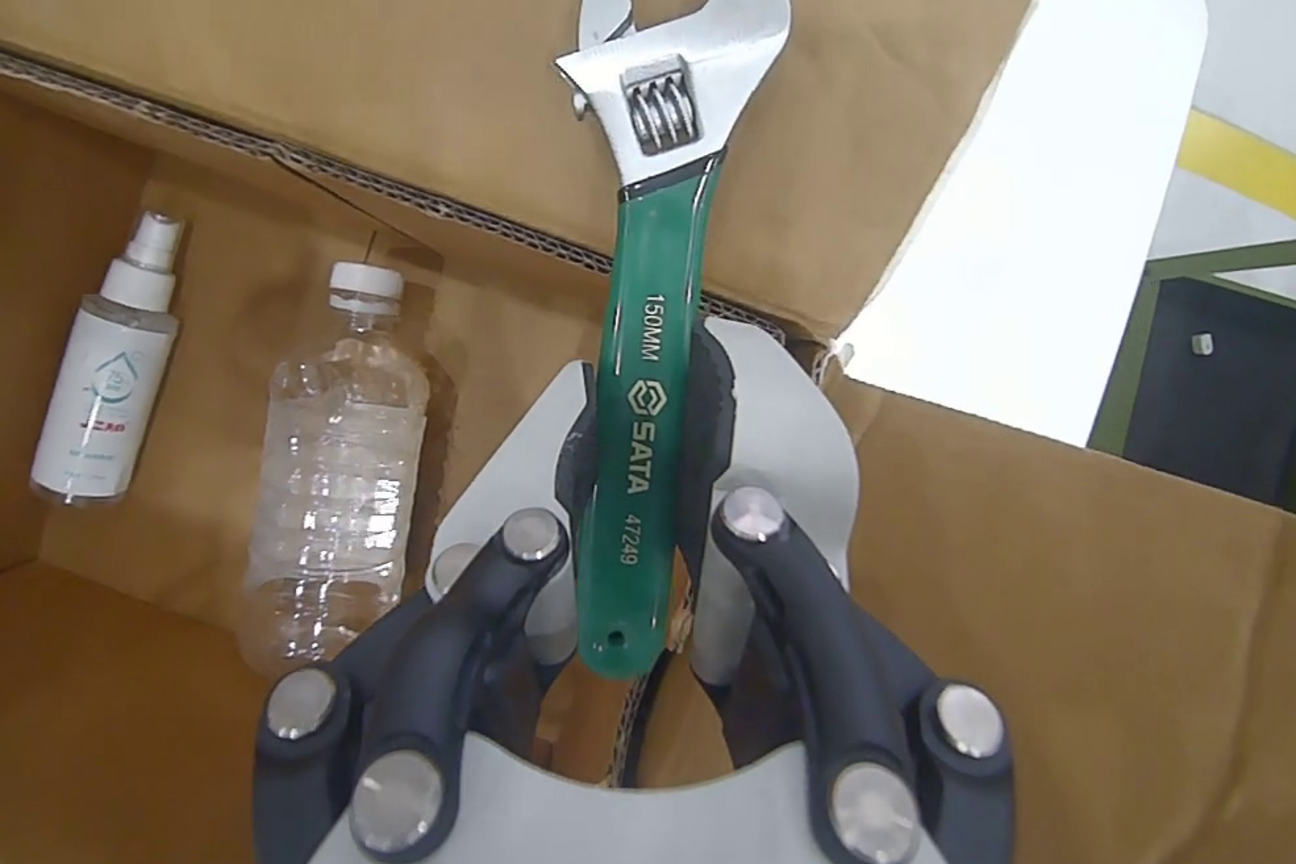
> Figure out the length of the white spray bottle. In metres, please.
roughly 0.137 m
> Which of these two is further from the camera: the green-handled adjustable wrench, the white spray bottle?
the white spray bottle
